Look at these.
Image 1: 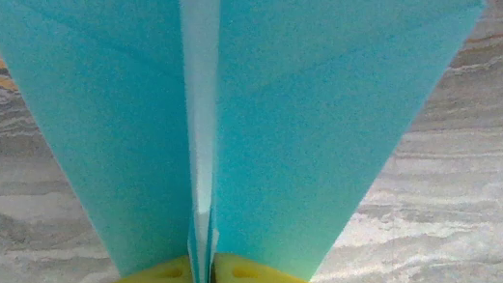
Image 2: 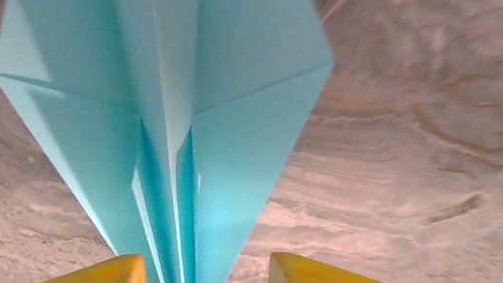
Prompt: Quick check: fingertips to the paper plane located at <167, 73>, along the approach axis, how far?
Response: 3.7 cm.

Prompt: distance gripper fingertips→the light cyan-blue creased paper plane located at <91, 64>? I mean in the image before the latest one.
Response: 5.7 cm.

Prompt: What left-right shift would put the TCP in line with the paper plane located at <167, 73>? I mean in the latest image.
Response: 1.1 cm left.

